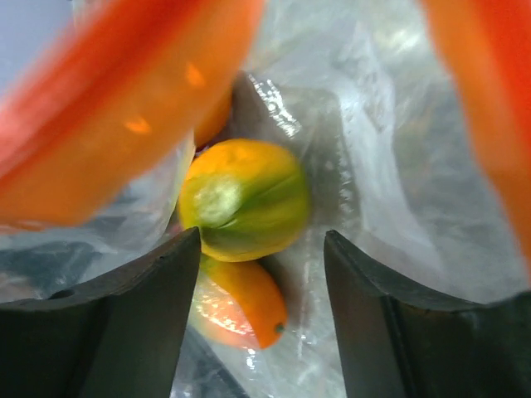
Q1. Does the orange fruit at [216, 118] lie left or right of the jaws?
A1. left

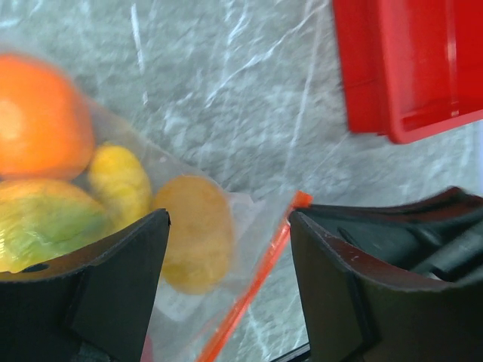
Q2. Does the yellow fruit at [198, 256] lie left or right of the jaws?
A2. left

